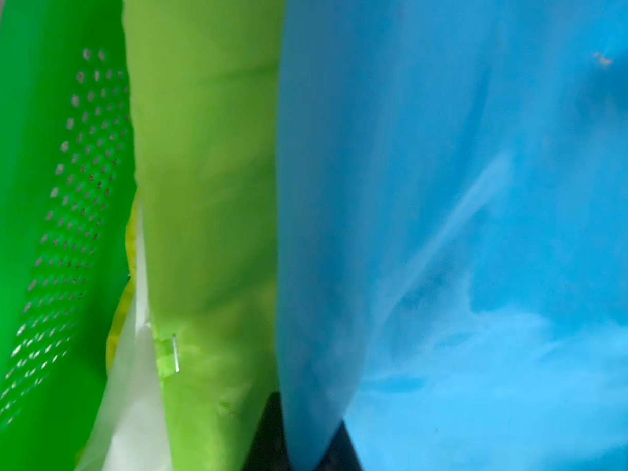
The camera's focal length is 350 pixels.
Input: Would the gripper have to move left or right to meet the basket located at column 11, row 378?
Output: left
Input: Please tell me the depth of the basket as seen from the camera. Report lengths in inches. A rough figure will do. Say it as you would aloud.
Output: five inches
